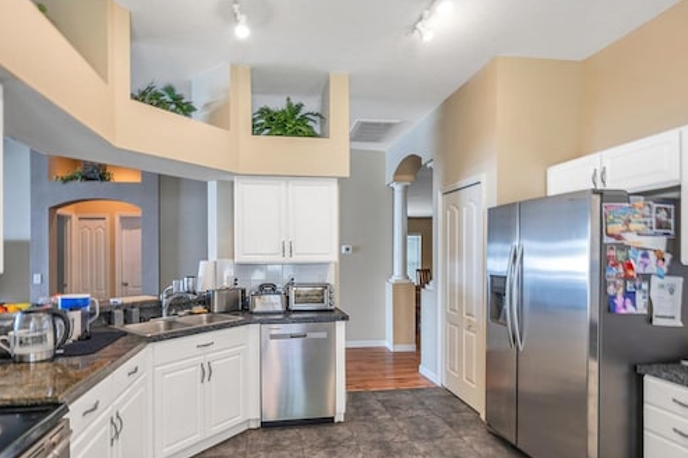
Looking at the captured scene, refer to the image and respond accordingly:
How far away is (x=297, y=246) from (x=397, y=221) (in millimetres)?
2747

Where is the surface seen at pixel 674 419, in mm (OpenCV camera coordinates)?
(1741, 1015, 2235)

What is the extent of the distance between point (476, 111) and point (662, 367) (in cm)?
249

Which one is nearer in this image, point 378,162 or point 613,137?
point 613,137

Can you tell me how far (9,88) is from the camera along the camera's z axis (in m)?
1.81

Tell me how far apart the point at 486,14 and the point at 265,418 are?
3.46m

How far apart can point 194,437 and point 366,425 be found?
4.70 feet

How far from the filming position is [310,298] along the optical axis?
3715 mm

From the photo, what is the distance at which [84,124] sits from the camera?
231 centimetres

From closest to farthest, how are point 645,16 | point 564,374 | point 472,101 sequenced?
point 564,374 → point 645,16 → point 472,101

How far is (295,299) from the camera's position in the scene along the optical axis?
3691 millimetres

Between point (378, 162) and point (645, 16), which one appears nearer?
point (645, 16)

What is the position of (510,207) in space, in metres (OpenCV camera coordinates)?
(1.21, -0.15, 3.12)

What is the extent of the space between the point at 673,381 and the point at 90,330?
342 centimetres

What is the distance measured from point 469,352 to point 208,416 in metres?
2.41

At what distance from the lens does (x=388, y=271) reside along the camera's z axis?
641cm

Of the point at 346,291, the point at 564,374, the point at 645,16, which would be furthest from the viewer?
the point at 346,291

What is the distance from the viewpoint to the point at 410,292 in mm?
6136

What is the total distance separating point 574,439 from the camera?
2.48 metres

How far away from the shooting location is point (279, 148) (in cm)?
378

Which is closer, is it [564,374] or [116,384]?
[116,384]

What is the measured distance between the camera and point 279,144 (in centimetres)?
378

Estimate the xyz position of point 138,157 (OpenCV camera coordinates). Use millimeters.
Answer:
(-1546, -533, 3042)
